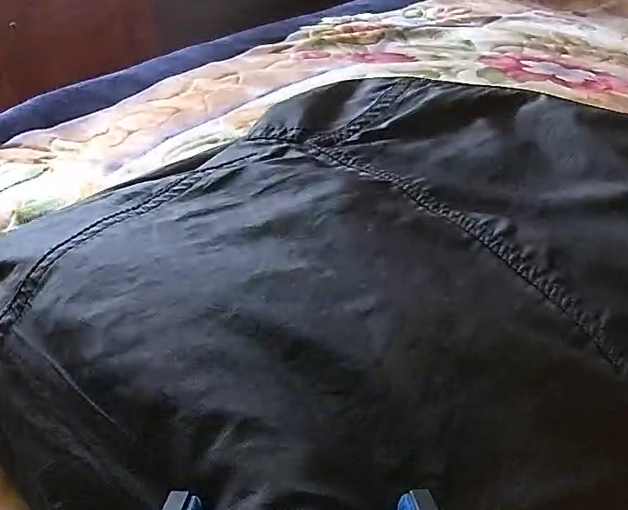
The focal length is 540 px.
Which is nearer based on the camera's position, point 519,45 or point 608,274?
point 608,274

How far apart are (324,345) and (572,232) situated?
89mm

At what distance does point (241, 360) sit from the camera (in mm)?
119

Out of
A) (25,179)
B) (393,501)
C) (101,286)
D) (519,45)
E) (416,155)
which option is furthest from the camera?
(519,45)

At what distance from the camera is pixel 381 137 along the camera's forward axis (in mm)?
201

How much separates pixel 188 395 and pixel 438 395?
0.056 m

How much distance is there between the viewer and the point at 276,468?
10.1cm

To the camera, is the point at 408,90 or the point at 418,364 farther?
the point at 408,90

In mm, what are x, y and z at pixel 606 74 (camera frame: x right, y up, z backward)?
(281, 193, -451)

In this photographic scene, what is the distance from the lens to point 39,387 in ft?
0.410

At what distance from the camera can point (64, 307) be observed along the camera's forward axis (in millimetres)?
136

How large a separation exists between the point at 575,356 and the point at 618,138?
0.113 meters

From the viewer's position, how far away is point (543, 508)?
0.098 m

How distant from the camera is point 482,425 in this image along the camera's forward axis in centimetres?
11.0

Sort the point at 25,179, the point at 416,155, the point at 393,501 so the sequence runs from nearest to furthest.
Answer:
the point at 393,501 → the point at 416,155 → the point at 25,179

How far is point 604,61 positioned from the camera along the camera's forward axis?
497 mm

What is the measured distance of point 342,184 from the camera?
0.564 feet

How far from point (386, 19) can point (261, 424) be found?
1.888 ft

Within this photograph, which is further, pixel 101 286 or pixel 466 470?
pixel 101 286

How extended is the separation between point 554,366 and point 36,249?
158 mm

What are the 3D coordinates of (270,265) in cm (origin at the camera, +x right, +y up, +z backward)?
(-1.1, -0.3, -14.2)

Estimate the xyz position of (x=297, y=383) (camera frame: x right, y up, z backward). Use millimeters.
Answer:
(-4, -28, -115)

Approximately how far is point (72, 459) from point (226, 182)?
10.5 centimetres
